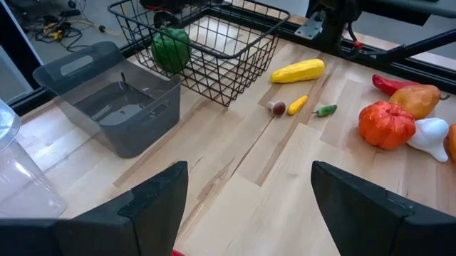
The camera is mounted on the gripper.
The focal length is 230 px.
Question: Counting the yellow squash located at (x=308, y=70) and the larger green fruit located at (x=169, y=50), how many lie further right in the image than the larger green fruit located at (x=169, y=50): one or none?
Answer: one

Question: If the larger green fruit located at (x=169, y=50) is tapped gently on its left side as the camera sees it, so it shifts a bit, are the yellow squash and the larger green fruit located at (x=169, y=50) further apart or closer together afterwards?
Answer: closer together

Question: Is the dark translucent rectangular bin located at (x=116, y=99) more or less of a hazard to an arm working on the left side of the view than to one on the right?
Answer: more

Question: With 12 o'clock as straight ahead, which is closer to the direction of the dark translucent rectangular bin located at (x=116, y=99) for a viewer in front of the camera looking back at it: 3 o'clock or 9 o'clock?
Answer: 3 o'clock

